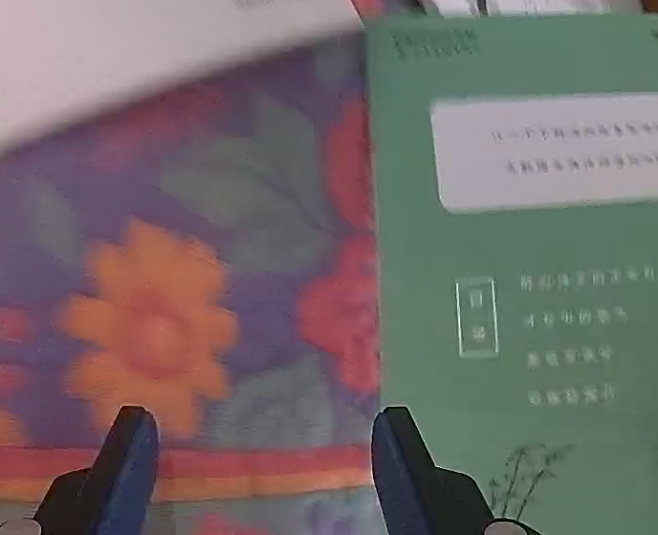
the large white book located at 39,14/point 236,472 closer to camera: The large white book located at 39,14
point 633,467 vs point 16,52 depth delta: 0.022 metres
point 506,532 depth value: 0.080 metres
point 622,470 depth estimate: 0.169 metres
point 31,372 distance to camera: 0.140 metres
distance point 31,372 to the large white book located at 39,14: 0.106 metres
